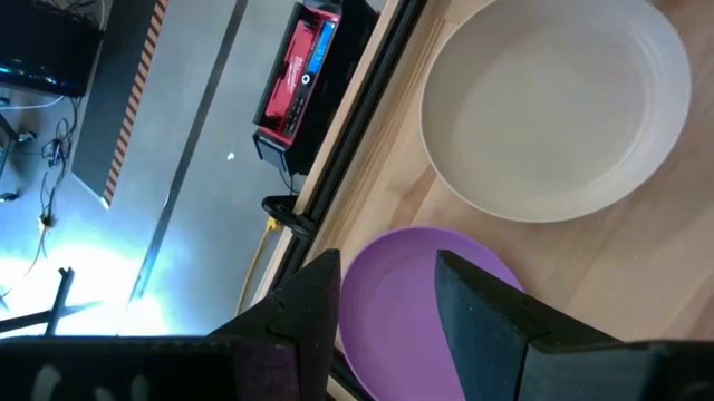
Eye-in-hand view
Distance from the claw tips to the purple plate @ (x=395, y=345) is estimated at 30.3 cm.
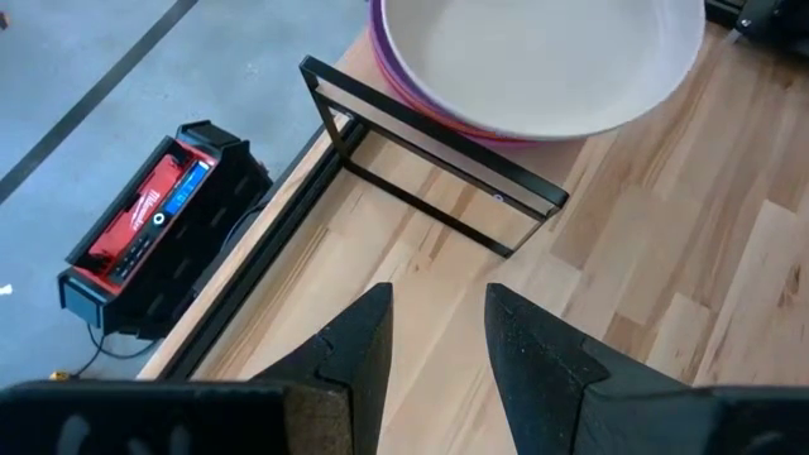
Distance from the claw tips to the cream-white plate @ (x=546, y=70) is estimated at 21.6 cm.
